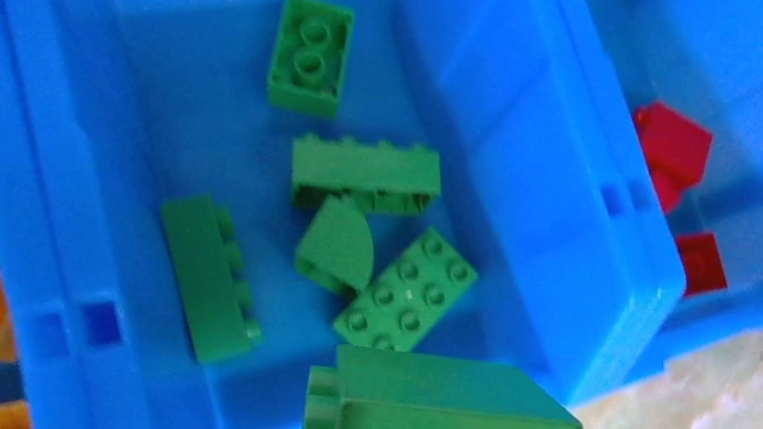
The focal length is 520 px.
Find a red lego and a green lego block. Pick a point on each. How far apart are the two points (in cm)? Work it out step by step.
Red lego: pixel (697, 247), depth: about 27.3 cm
Green lego block: pixel (306, 73), depth: about 24.2 cm
Gap across the image: about 21.4 cm
Depth gap = 27.3 - 24.2 = 3.1 cm
Distance = sqrt(gap across the image^2 + depth gap^2) = sqrt(21.4^2 + 3.1^2) = 21.6 cm
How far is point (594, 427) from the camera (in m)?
0.266
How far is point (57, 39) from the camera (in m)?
0.125
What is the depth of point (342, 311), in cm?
24.0
